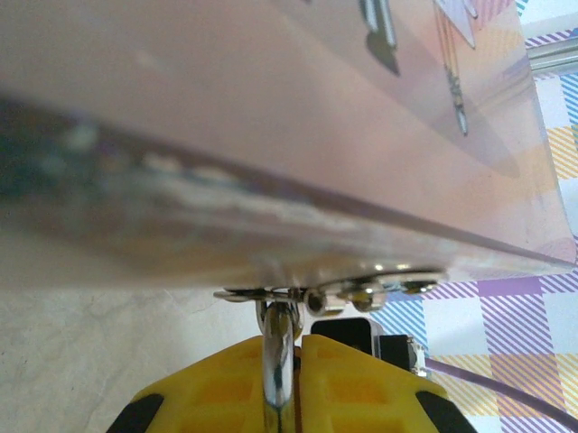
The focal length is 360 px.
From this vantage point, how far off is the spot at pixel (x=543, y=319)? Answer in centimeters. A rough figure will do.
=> roughly 53 centimeters
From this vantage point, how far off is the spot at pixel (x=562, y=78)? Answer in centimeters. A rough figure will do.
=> roughly 59 centimeters
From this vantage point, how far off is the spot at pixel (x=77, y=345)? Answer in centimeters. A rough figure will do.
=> roughly 14 centimeters
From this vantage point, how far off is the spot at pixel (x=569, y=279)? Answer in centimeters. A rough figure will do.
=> roughly 53 centimeters
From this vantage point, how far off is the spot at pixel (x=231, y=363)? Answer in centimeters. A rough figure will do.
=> roughly 7 centimeters
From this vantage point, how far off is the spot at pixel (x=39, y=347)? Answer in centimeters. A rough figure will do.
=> roughly 12 centimeters
